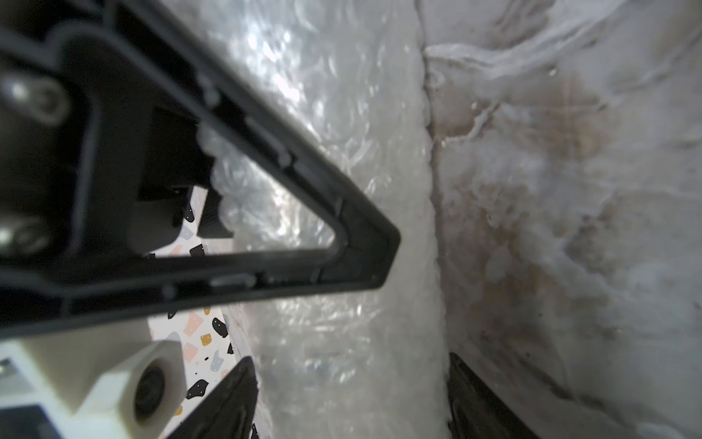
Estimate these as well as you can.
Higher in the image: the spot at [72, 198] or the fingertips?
The spot at [72, 198]
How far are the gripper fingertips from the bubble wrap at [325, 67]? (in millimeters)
About 93 mm
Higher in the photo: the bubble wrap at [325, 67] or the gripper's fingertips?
The bubble wrap at [325, 67]
